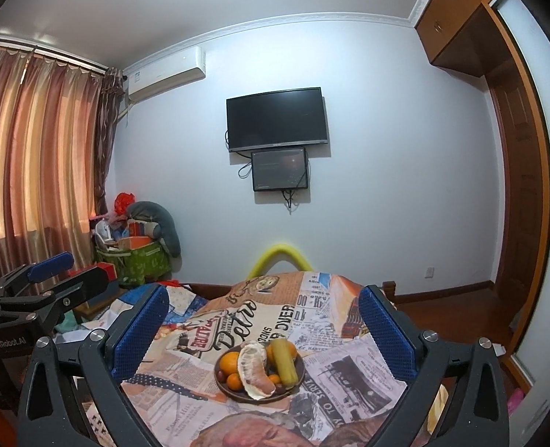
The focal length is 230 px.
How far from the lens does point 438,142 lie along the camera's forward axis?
1.399 metres

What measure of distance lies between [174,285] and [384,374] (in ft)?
3.842

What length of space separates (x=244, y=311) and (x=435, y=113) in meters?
1.966

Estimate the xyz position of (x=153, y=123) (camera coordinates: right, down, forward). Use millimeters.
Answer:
(-1133, -949, 1785)

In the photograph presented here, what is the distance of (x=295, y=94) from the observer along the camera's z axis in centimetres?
147.6

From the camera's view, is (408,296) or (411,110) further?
(408,296)

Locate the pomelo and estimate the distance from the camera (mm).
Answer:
(256, 370), 366 mm

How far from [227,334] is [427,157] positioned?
1790 millimetres

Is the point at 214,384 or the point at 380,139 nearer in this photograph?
the point at 214,384

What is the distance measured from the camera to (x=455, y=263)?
1.512 m

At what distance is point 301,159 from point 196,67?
47.33 inches

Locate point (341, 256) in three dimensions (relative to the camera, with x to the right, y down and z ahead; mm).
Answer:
(504, 247, 1673)

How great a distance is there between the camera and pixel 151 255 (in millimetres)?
1657

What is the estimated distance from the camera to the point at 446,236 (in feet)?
4.914

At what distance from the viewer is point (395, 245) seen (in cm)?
158.8

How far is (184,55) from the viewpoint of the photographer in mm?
1492

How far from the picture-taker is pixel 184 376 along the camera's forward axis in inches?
15.02
